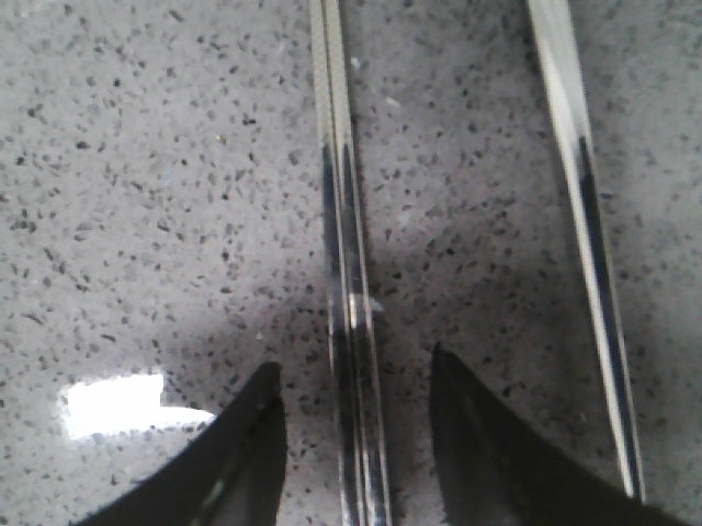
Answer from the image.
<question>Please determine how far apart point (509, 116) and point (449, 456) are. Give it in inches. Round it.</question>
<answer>3 inches</answer>
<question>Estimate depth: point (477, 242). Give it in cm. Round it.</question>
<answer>13 centimetres</answer>
